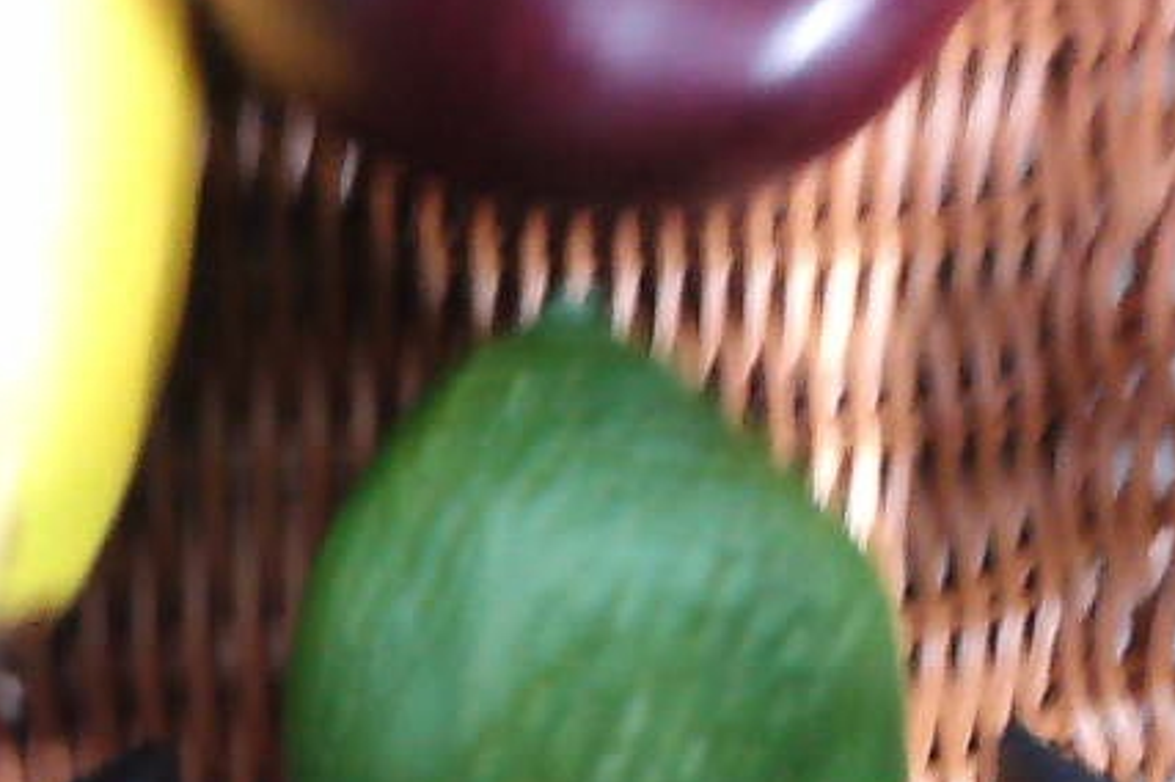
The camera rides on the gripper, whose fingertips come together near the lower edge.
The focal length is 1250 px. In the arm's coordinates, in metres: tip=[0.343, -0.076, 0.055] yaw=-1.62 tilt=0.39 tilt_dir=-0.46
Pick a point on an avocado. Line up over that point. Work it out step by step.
Avocado: at (595, 709)
Where the gripper would land: (598, 770)
Gap right in the image ≈ -0.005 m
Gap up in the image ≈ 0.012 m
Image right, in the arm's axes = (cos(yaw), sin(yaw)) = (cos(-1.62), sin(-1.62)) = (-0.049, -0.999)
Image up, in the arm's axes = (-sin(yaw), cos(yaw)) = (0.999, -0.049)
Move = gap right × image right + gap up × image up = -0.005 × (-0.049, -0.999) + 0.012 × (0.999, -0.049) = (0.012, 0.004) m
Target = tip + move = (0.343, -0.076) + (0.012, 0.004) = (0.355, -0.072) m
Distance to move = √(0.012² + 0.004²) = 0.013 m
Lined up already (within 0.02 m)? 0.013 < 0.02, so yes
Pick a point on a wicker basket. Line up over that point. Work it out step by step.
Wicker basket: at (1091, 331)
Where the gripper would land: (598, 770)
Gap right in the image ≈ 0.061 m
Gap up in the image ≈ 0.046 m
Image right, in the arm's axes = (cos(yaw), sin(yaw)) = (cos(-1.62), sin(-1.62)) = (-0.049, -0.999)
Image up, in the arm's axes = (-sin(yaw), cos(yaw)) = (0.999, -0.049)
Move = gap right × image right + gap up × image up = 0.061 × (-0.049, -0.999) + 0.046 × (0.999, -0.049) = (0.043, -0.063) m
Target = tip + move = (0.343, -0.076) + (0.043, -0.063) = (0.386, -0.139) m
Distance to move = √(0.043² + (-0.063)²) = 0.076 m
Lined up already (within 0.02 m)? 0.076 ≥ 0.02, so no
